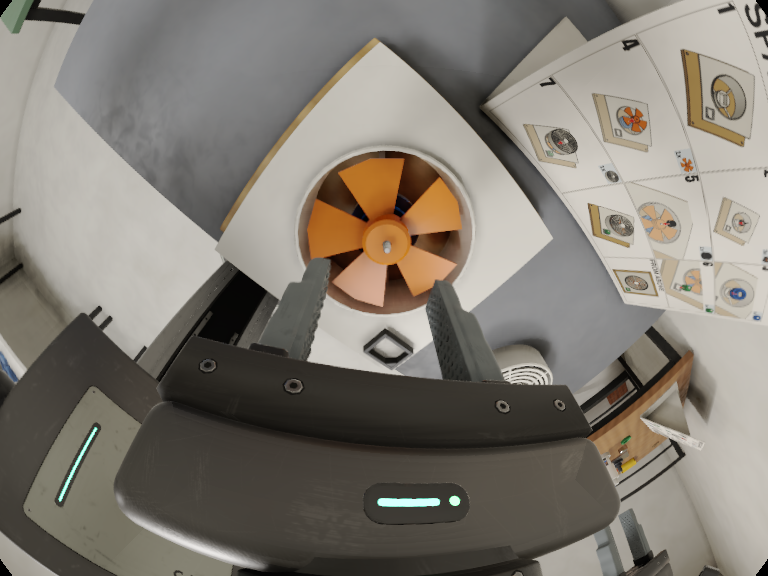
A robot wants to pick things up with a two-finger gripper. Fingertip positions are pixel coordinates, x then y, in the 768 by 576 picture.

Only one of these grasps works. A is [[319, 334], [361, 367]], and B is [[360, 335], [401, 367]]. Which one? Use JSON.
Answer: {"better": "B", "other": "misses"}

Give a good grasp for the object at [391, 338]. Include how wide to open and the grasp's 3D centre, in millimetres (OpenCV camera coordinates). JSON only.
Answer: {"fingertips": [[365, 332], [409, 362]], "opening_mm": 66, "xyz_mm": [5, 66, 302]}

